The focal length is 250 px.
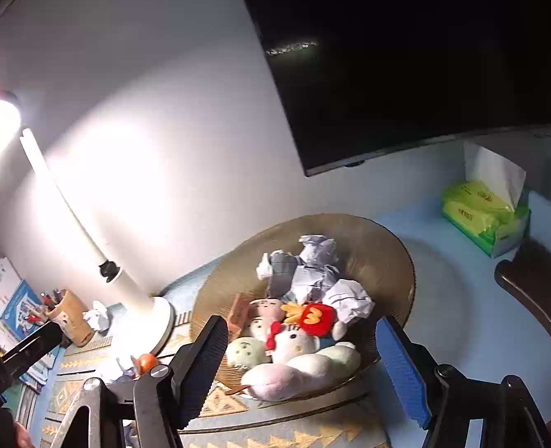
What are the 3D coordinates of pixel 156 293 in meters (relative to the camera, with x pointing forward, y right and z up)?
(0.489, -0.259, -0.141)

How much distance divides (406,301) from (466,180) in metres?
0.287

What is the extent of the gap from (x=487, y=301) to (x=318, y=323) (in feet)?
0.732

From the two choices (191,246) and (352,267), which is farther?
(191,246)

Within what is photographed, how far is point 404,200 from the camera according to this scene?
434mm

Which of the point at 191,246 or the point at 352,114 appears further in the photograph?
the point at 191,246

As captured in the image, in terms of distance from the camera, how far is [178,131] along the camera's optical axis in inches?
13.83

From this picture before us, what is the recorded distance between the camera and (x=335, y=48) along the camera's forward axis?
216 mm

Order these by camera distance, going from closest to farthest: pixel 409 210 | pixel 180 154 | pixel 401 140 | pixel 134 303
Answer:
pixel 401 140 → pixel 180 154 → pixel 134 303 → pixel 409 210

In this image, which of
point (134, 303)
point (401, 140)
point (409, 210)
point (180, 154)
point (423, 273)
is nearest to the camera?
point (401, 140)

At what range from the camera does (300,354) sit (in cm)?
23.3

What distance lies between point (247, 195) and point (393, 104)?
261 millimetres

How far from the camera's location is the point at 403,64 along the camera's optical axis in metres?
0.220

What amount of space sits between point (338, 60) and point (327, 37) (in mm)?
30

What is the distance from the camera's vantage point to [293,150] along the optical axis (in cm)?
38.2

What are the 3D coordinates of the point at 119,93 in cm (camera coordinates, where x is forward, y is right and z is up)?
(30.6, -24.8, 21.2)

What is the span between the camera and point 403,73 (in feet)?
0.741

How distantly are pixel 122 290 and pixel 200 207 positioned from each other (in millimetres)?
206

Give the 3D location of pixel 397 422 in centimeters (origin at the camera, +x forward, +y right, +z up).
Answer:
(16.5, 11.3, -18.6)

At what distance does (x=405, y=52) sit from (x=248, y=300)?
0.376 metres

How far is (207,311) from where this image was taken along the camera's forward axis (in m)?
0.314

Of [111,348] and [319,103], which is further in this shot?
[111,348]

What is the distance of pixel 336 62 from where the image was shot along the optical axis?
0.224 m
